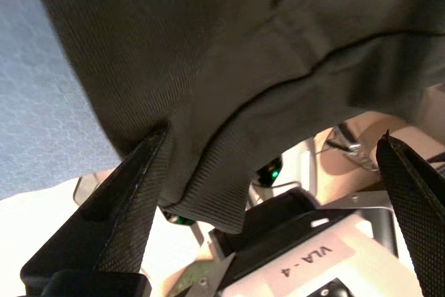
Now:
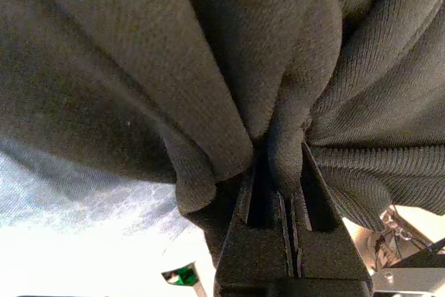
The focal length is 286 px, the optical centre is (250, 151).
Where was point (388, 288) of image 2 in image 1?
[352, 204]
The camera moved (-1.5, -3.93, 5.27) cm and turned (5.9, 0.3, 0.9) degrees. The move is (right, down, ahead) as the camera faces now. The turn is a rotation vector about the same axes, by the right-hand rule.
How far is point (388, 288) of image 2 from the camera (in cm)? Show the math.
Match in image 1: (352, 204)
Lens distortion: small
Corrected for the turn = (352, 204) rotated by (-5.9, -0.3, -0.9) degrees = (354, 233)
Parallax in y = 233 - 288 = -55 px
Pixels from centre = 233 - 151 = 82 px
Depth = (focal length * move down - pixels from centre * move ahead) / parallax = (286 * (-3.93) - 82 * 5.27) / (-55) = (-1123.98 - 432.14) / (-55) = -1556.12 / (-55) = 28.3 cm
